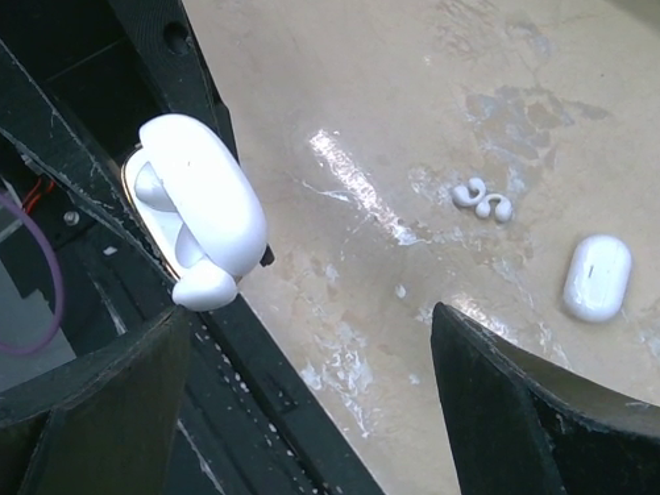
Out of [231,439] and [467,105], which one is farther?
[467,105]

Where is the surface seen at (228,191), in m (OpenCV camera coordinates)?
(-0.027, -0.015, 0.139)

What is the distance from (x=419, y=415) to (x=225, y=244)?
0.307 meters

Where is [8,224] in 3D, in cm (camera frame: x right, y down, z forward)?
(-31.3, -2.2, 49.1)

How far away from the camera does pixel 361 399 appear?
1.342 ft

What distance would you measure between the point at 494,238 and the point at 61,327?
1.263 ft

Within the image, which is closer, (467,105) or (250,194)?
(250,194)

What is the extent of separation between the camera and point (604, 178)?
42.4 cm

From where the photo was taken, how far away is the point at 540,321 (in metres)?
0.403

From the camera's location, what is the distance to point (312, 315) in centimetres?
43.3

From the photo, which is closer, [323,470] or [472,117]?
[323,470]

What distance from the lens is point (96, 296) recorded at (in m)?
0.460

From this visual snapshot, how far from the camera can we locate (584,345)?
393 millimetres

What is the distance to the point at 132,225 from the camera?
16.3 centimetres

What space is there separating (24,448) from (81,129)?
0.401ft

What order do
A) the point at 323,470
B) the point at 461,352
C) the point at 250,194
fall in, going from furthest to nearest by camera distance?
the point at 323,470 → the point at 250,194 → the point at 461,352

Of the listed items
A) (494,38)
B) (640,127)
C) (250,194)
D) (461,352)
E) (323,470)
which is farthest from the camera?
(494,38)

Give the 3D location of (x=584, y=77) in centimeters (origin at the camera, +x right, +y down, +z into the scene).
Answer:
(21.8, -14.6, 44.9)

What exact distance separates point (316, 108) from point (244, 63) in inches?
3.65

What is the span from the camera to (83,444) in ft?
0.256

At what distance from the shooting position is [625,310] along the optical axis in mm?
396

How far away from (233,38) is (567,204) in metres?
0.351

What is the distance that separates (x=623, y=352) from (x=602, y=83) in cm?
22.5
